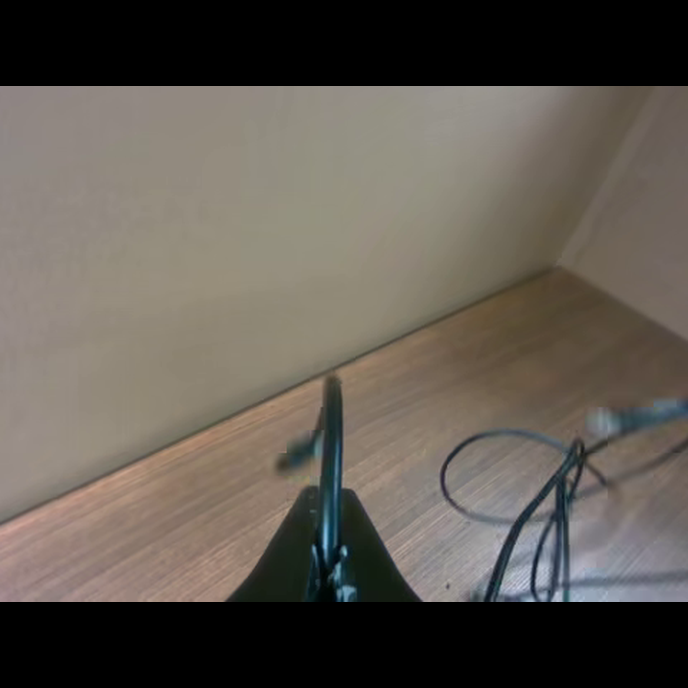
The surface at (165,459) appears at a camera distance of 53.2 cm.
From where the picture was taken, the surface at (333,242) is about 53.1 cm away.
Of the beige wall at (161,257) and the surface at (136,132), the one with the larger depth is the beige wall at (161,257).
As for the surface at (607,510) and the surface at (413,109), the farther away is the surface at (607,510).
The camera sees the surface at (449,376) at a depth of 70.7 cm.
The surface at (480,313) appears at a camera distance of 83.9 cm.
